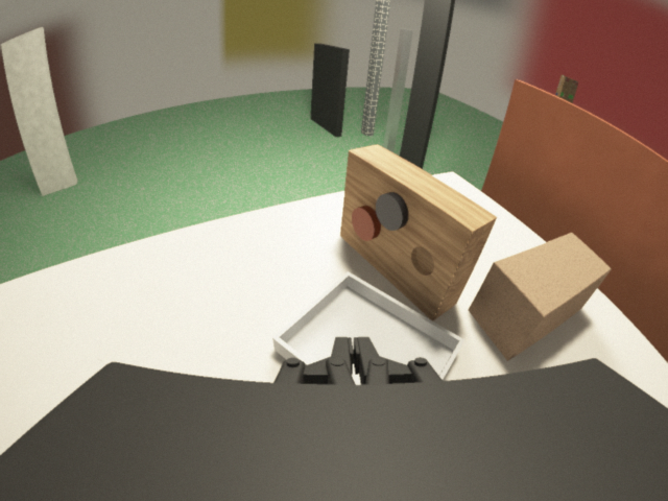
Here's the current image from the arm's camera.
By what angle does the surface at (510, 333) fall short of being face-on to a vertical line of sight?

90°

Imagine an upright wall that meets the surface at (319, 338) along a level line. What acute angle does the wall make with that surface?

90°

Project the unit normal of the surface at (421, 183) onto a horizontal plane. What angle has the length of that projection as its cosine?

90°

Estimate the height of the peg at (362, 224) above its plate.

10 millimetres

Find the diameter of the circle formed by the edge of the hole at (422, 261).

30 millimetres

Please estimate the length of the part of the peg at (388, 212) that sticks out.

9 millimetres

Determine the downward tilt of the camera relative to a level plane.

41°

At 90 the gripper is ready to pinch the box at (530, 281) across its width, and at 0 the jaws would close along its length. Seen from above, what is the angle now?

23°

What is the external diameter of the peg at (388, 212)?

37 millimetres

